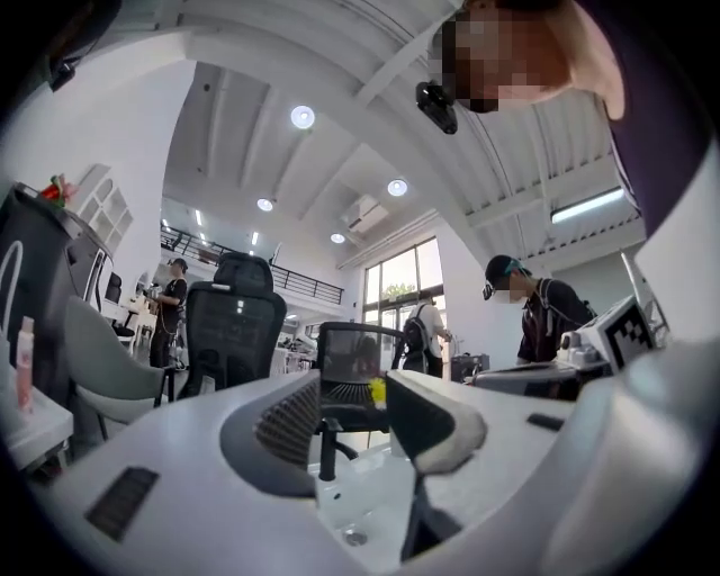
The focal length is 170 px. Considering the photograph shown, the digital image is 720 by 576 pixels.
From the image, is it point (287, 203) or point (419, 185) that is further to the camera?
point (287, 203)

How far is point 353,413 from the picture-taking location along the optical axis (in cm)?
77.3

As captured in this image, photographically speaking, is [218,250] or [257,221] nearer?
[218,250]

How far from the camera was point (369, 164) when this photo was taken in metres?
4.180

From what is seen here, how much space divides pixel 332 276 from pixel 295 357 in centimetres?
533.6

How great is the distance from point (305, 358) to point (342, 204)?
509.9 cm

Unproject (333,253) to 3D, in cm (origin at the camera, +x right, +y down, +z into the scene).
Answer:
(-107.0, -151.6, 737.7)

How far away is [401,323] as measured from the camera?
5116 millimetres

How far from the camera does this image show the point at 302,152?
12.468ft

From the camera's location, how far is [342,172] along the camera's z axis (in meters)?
4.459

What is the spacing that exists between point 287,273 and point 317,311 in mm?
1796

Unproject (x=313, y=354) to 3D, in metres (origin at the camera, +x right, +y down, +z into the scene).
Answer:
(-0.595, 0.903, 2.148)

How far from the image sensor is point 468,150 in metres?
1.166

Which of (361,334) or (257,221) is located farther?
(257,221)

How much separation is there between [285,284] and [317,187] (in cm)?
347.7

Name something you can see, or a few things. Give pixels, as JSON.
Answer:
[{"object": "faucet", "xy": [327, 442]}, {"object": "drain", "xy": [357, 539]}]

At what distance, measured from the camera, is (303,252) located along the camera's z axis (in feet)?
21.133

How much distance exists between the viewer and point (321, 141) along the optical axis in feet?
11.689
